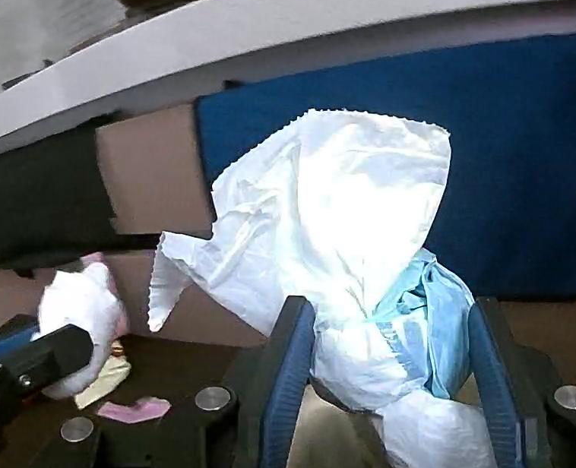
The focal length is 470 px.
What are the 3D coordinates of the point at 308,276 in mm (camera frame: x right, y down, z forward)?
(5, 11, 124)

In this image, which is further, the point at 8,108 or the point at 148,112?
the point at 8,108

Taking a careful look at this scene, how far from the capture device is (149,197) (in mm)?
484

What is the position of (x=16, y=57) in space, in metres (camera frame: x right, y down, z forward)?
(-0.800, -0.458, 1.101)

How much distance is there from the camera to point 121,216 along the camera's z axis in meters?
0.516

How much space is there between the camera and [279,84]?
359 millimetres

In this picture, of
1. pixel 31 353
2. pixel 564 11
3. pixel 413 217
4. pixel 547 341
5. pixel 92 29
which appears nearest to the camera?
pixel 413 217

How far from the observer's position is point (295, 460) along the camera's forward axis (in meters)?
0.318

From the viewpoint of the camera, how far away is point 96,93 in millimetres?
421

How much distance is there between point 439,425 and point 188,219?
40.5cm

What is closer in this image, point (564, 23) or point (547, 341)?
point (564, 23)

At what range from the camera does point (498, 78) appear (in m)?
0.285

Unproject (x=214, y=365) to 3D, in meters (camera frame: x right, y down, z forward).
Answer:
(-0.085, 0.144, 0.501)

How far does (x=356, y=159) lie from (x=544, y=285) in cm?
28.3

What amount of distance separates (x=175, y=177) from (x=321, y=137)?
13.45 inches

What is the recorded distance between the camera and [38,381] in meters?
0.156

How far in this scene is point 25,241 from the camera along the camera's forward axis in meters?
0.606

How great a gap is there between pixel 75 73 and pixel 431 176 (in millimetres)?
418

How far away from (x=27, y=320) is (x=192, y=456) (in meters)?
0.797

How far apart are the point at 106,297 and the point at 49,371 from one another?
0.050 metres

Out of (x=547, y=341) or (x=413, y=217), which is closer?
(x=413, y=217)

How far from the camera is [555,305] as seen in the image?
1.139 feet

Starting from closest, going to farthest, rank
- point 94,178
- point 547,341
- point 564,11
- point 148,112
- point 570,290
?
point 564,11, point 570,290, point 547,341, point 148,112, point 94,178
